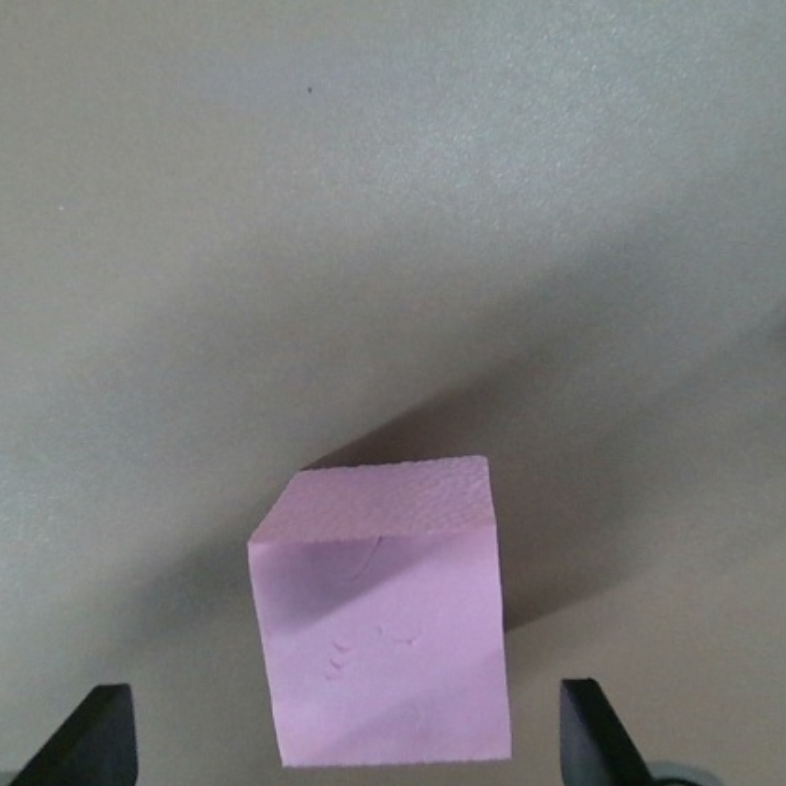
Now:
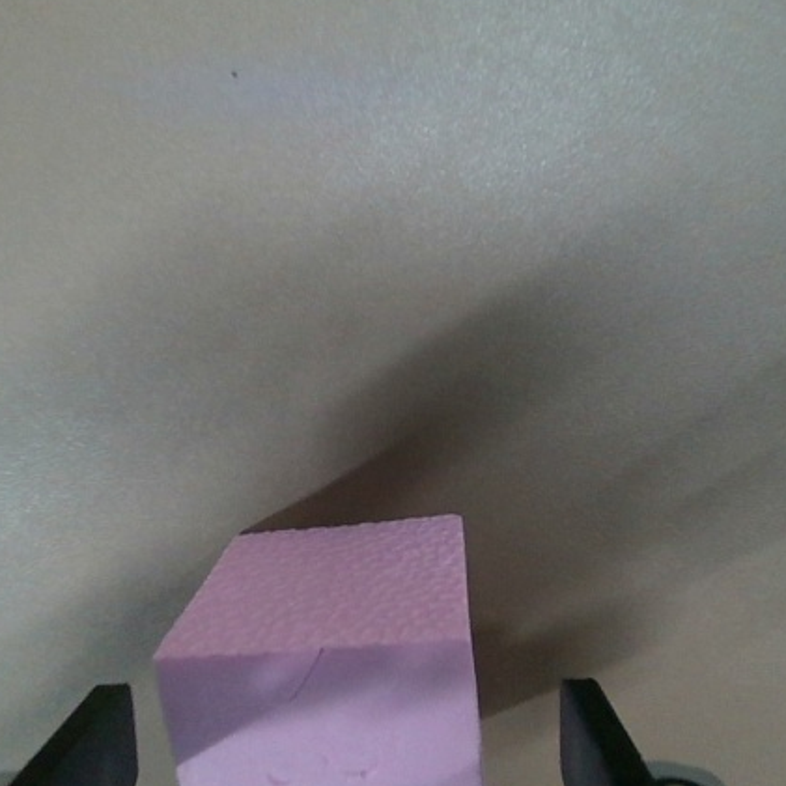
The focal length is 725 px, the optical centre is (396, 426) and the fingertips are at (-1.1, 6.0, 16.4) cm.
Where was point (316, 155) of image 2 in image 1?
[374, 155]
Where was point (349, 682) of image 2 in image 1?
[400, 567]
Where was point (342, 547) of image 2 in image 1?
[388, 477]
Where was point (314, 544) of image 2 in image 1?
[364, 475]
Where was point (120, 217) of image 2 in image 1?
[211, 208]
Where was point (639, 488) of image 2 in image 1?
[635, 435]
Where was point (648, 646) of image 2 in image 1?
[642, 572]
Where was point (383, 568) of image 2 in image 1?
[424, 489]
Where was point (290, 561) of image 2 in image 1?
[346, 486]
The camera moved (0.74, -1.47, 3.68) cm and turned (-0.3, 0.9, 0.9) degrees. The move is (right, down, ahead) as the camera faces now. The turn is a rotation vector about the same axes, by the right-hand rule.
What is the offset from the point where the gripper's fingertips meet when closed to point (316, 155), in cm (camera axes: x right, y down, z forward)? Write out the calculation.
In image 1: (374, 155)
Lens distortion: small
Corrected for the turn = (374, 155) rotated by (0.3, -0.9, -0.9) degrees = (358, 151)
Shift in x = 358 - 316 = 42 px
Pixels from centre = 358 - 396 = -38 px
Depth = (focal length × move right - pixels from centre × move ahead) / shift = (725 × 0.74 - (-38) × 3.68) / 42 = (536.5 - (-139.84)) / 42 = 676.34 / 42 = 16.1 cm
Right of the camera = (x - centre x) × depth / focal length = (316 - 396) × 16.1 / 725 = -1.8 cm
Down from the camera = (y - centre y) × depth / focal length = (155 - 426) × 16.1 / 725 = -6.0 cm
Offset = (right, down, depth) - fingertips = (-1.8, -6.0, 16.1) - (-1.1, 6.0, 16.4) = (-0.7, -12.0, -0.3) cm
Between the fingers? no
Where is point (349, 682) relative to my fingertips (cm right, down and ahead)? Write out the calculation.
In image 1: (400, 567)
Lens distortion: small
Corrected for the turn = (400, 567) rotated by (0.3, -0.9, -0.9) degrees = (391, 563)
Shift in y = 563 - 682 = -119 px
Pixels from centre = 563 - 426 = 137 px
Depth = (focal length × move down - pixels from centre × move ahead) / shift = (725 × (-1.47) - 137 × 3.68) / (-119) = (-1065.75 - 504.16) / (-119) = -1569.91 / (-119) = 13.2 cm
Right of the camera = (x - centre x) × depth / focal length = (349 - 396) × 13.2 / 725 = -0.9 cm
Down from the camera = (y - centre y) × depth / focal length = (682 - 426) × 13.2 / 725 = 4.7 cm
Offset = (right, down, depth) - fingertips = (-0.9, 4.7, 13.2) - (-1.1, 6.0, 16.4) = (0.2, -1.3, -3.2) cm
Between the fingers? maybe
